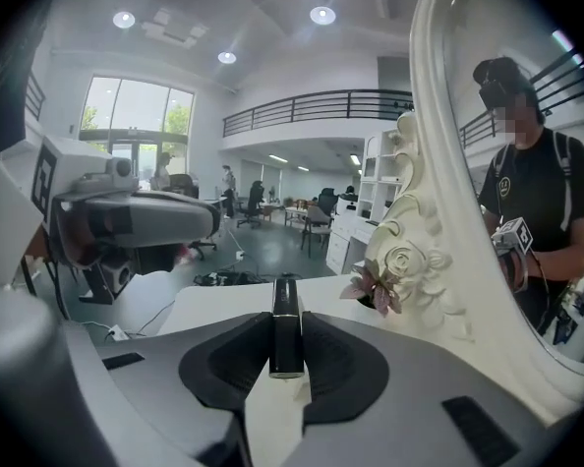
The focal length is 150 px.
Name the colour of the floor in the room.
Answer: The floor is a greyish green.
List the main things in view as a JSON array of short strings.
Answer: ["gripper", "small dark object held in the gripper", "white table", "mirror with an ornate frame", "plant with reddish leaves", "chairs", "white shelves", "balcony railing", "window", "ceiling lights", "people", "cables"]
is the tube @ column 286, row 345 further away than 7 in from cam
(Y/N)
Answer: N
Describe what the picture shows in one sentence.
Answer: A gripper holds a small dark object over a white table beside an ornate white-framed mirror, in a large bright room with chairs, people and a railed balcony.
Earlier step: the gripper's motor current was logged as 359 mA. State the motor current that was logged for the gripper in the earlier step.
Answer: The logged motor current was 359 mA.
